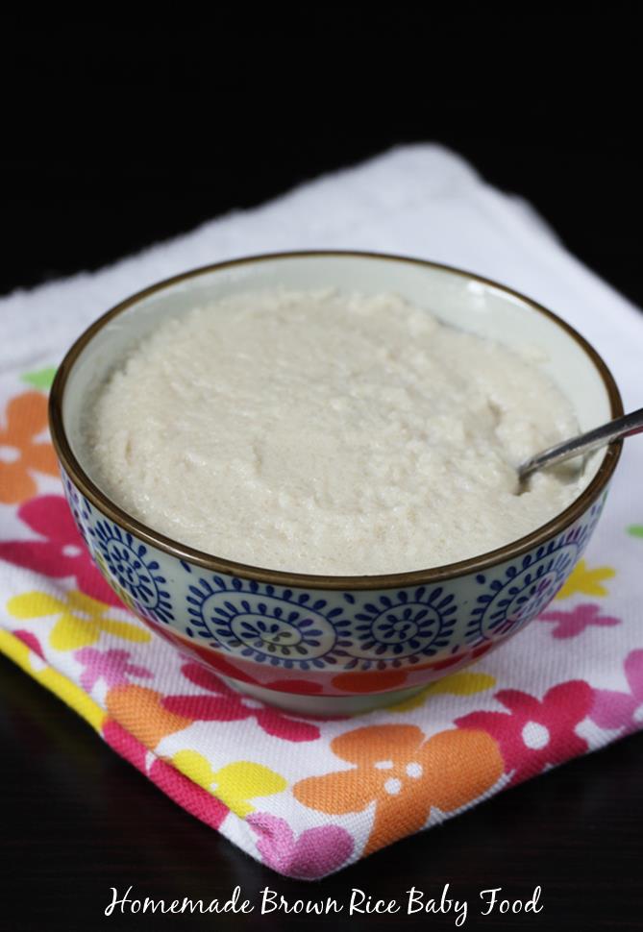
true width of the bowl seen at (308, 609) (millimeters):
108
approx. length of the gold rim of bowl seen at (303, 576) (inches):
4.4
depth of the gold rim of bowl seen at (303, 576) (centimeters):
35.7
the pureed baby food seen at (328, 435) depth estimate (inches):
16.1
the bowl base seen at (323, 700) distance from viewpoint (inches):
15.9
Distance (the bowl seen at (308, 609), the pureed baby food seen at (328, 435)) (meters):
0.058
